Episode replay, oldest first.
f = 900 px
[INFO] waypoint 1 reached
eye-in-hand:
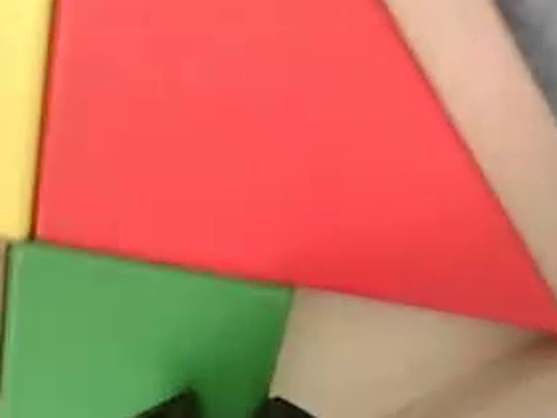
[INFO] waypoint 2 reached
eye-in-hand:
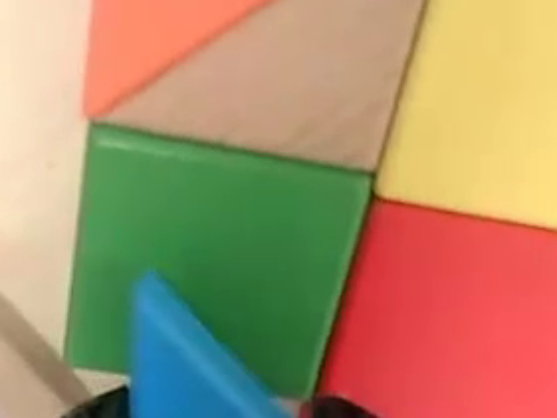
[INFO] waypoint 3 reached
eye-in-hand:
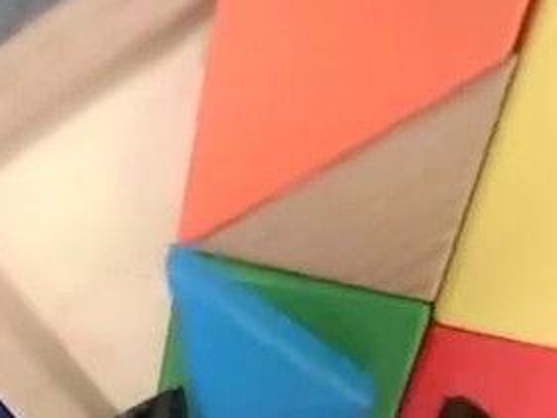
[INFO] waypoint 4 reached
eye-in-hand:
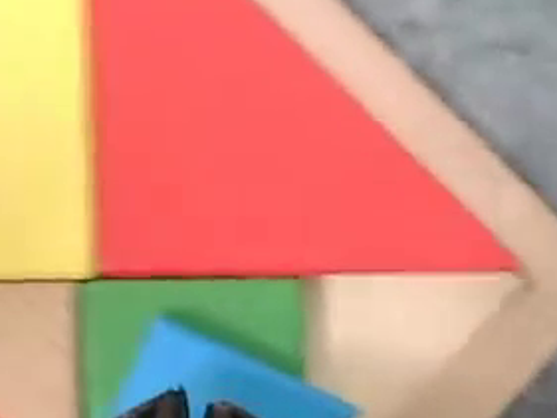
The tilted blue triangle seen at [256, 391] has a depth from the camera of 6 inches.
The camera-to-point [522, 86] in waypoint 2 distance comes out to 4 inches.
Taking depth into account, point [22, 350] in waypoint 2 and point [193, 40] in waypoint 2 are 2 inches apart.
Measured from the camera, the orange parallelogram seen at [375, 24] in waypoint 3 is 4 inches away.
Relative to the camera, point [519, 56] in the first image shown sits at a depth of 4 inches.
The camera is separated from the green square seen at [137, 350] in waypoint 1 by 5 inches.
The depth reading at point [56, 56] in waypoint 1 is 4 inches.
